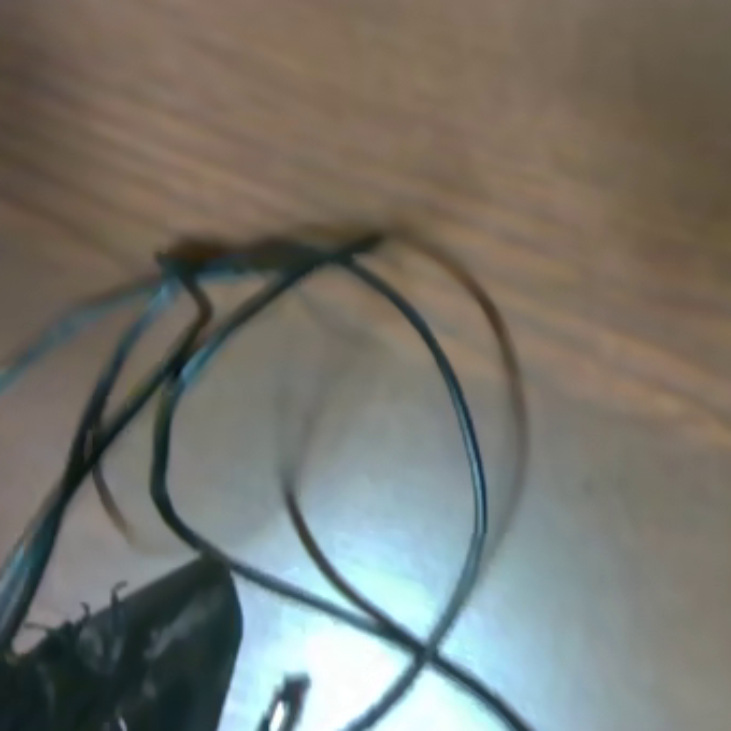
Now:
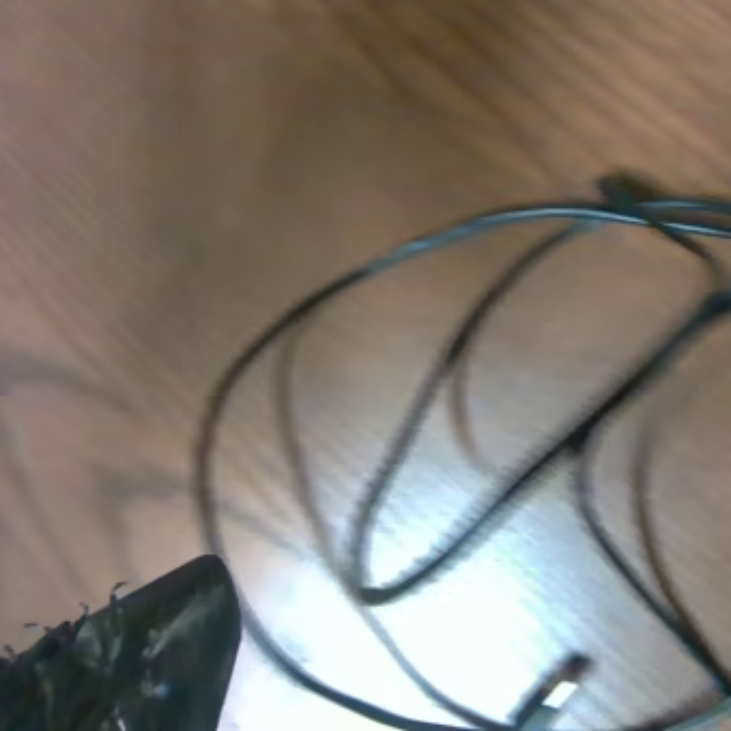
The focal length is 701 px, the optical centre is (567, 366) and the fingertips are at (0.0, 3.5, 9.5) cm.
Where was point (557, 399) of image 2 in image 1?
[193, 463]
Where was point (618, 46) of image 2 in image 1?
[140, 117]
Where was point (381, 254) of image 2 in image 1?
out of view
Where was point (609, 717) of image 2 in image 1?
[332, 720]
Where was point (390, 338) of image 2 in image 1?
[20, 458]
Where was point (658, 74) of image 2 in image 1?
[187, 134]
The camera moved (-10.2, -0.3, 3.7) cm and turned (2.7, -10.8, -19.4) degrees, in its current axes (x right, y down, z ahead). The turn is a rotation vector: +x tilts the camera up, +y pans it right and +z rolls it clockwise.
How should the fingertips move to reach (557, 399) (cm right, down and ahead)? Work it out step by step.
Match in image 1: (193, 463)
Lens distortion: small
Without the rotation = (193, 463) rotated by (-2.7, 10.8, 19.4) degrees = (331, 388)
Disparity in x = 331 − 557 = -226 px
Pixels from centre = 331 − 567 = -236 px
Depth = (focal length × move right − pixels from centre × move ahead) ÷ disparity = (701 × (-10.2) − (-236) × 3.7) ÷ (-226) = (-7150.2 − (-873.2)) ÷ (-226) = -6277 ÷ (-226) = 27.8 cm
Right of the camera = (x − centre x) × depth ÷ focal length = (557 − 567) × 27.8 ÷ 701 = -0.4 cm
Down from the camera = (y − centre y) × depth ÷ focal length = (399 − 366) × 27.8 ÷ 701 = 1.3 cm
From the fingertips = (right, down, depth) − fingertips = (-0.4, 1.3, 27.8) − (0.0, 3.5, 9.5) = (-0.4, -2.2, 18.3) cm
Between the fingers? no
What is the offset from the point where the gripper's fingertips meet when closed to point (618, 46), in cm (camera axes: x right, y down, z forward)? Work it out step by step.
Match in image 1: (140, 117)
Lens distortion: small
Without the rotation = (140, 117) rotated by (-2.7, 10.8, 19.4) degrees = (396, 76)
Disparity in x = 396 − 618 = -222 px
Pixels from centre = 396 − 567 = -171 px
Depth = (focal length × move right − pixels from centre × move ahead) ÷ disparity = (701 × (-10.2) − (-171) × 3.7) ÷ (-222) = (-7150.2 − (-632.7)) ÷ (-222) = -6517.5 ÷ (-222) = 29.4 cm
Right of the camera = (x − centre x) × depth ÷ focal length = (618 − 567) × 29.4 ÷ 701 = 2.1 cm
Down from the camera = (y − centre y) × depth ÷ focal length = (46 − 366) × 29.4 ÷ 701 = -13.4 cm
From the fingertips = (right, down, depth) − fingertips = (2.1, -13.4, 29.4) − (0.0, 3.5, 9.5) = (2.1, -16.9, 19.9) cm
Between the fingers? no
